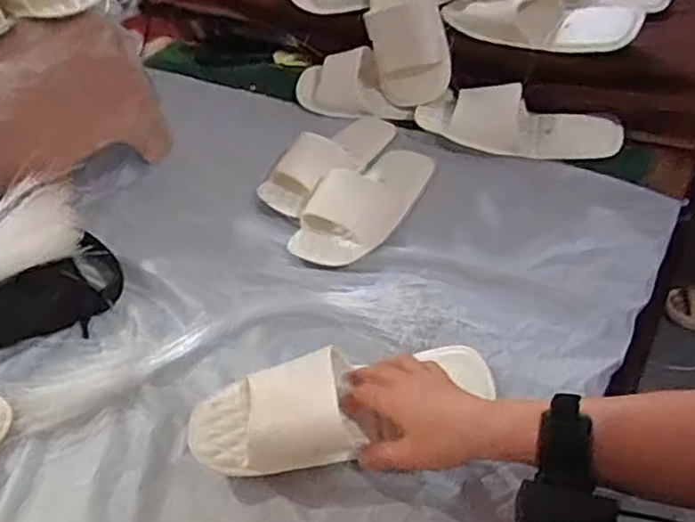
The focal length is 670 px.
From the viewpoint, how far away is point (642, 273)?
707 millimetres

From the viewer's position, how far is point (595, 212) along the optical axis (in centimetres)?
78.7

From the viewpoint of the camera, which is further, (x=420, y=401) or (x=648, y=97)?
(x=648, y=97)

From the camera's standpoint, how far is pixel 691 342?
1426 millimetres

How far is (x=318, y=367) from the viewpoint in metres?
0.621

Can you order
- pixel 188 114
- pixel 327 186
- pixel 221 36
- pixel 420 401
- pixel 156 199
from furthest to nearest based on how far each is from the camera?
pixel 221 36 → pixel 188 114 → pixel 156 199 → pixel 327 186 → pixel 420 401

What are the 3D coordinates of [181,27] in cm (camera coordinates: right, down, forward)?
(-29.9, -42.3, 122.8)

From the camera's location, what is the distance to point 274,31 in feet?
3.644

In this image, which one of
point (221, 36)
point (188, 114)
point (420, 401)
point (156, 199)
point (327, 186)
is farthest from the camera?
point (221, 36)

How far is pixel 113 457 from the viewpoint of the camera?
2.037 ft

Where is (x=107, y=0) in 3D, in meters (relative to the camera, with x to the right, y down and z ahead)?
(-0.301, -0.327, 0.854)

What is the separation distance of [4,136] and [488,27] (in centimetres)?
62.0

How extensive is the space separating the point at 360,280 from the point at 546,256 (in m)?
0.209

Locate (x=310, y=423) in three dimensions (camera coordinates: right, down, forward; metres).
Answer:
(-0.031, 0.138, 0.570)

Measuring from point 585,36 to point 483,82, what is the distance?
15.0 cm

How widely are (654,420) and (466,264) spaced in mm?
301

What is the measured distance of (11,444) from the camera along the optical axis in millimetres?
642

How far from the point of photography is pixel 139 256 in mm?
796

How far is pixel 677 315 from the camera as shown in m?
1.457

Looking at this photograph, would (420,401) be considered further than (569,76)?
No

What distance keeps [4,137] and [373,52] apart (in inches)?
19.98

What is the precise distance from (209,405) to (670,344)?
1170 millimetres
